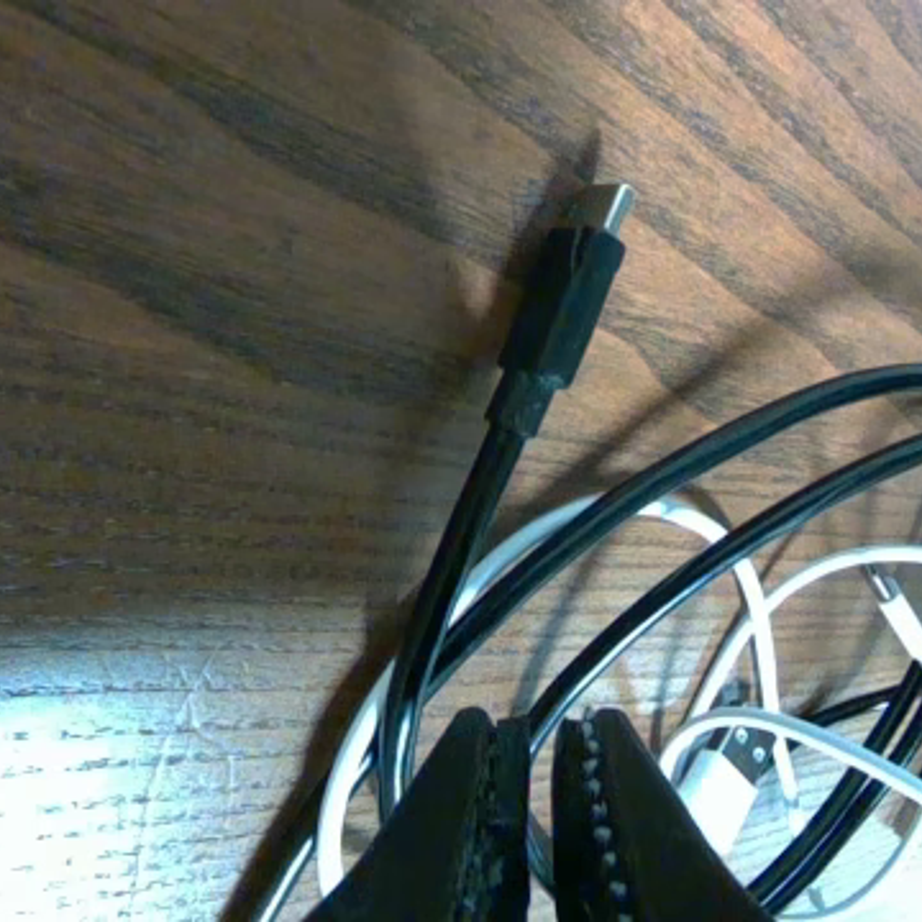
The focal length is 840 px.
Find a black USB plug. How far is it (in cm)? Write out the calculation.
Pixel: (580, 257)
Endpoints: (511, 429), (608, 186)
Span in the image = √((608 − 511)² + (429 − 186)²) = 262 px
Real span ≈ 3.2 cm
Depth = focal length × real span ÷ span in the image = 840 × 3.2 ÷ 262 = 10.3 cm
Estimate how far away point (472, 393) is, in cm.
10.4
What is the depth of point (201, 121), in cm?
7.5
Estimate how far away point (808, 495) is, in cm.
14.3
